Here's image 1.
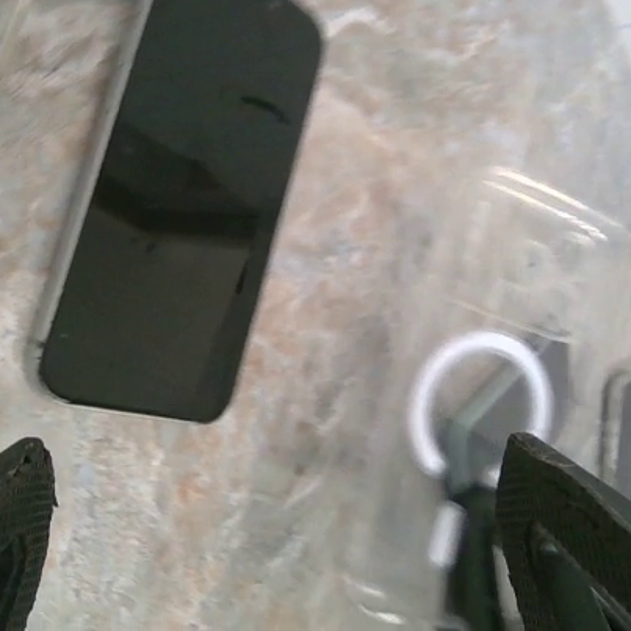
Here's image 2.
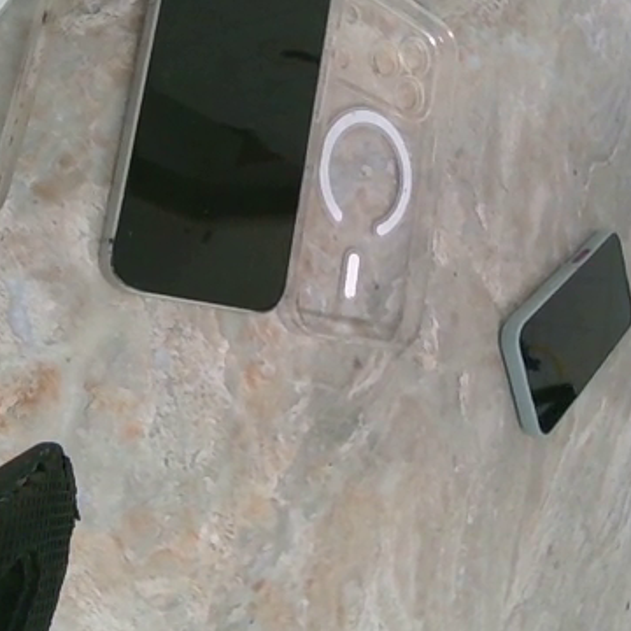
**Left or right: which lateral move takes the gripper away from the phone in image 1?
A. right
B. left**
A

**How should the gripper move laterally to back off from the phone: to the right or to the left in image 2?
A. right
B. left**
A

